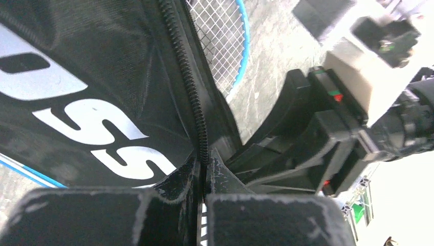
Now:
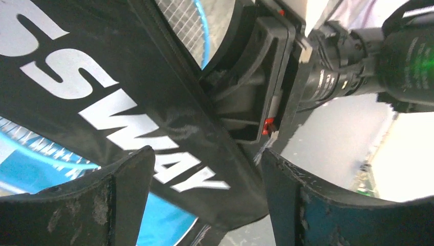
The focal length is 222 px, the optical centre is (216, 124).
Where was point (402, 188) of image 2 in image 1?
[397, 205]
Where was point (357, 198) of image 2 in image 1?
on the gripper
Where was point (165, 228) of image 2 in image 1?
hidden
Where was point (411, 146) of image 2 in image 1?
[410, 165]
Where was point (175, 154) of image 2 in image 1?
hidden
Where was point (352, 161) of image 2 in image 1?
hidden
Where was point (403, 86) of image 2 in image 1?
out of view
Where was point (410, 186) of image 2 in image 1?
[405, 204]
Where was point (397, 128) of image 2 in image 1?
hidden
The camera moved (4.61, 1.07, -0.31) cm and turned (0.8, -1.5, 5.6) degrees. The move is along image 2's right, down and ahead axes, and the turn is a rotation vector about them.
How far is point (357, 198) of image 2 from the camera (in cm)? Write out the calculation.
In image 1: it moves with the camera, so can't triangulate
Estimated depth: about 6.7 cm
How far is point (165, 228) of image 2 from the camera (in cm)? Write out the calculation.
In image 1: hidden, so can't triangulate
Estimated depth: about 32.0 cm
